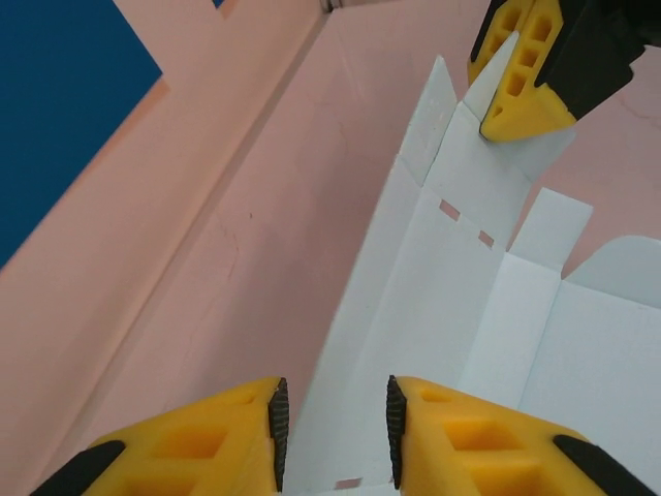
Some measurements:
i need the depth for the point at (195, 44)
In inches, please. Leave out the unit.
18.7
Which is farther away in this picture, the point at (554, 113) or the point at (51, 413)?
point at (51, 413)
Now find how far the point at (195, 44) is from the point at (427, 78). In inches, please. Leave out the unit.
11.1
